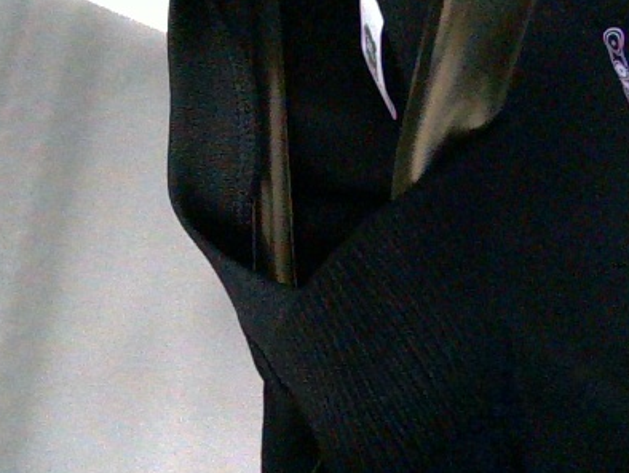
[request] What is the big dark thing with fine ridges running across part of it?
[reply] A piece of black fabric, probably a garment
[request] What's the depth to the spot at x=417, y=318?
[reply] Approximately 6.2cm
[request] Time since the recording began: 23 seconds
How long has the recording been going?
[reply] It has been going for 23 seconds.
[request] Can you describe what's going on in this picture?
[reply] A close-up shows black fabric, part of it ribbed, with an opening that has shiny brownish strips inside. A small white tag is visible near the top, and a pale, plain surface fills the left side.
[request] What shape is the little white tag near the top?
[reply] It looks like a narrow strip that tapers toward its lower end.
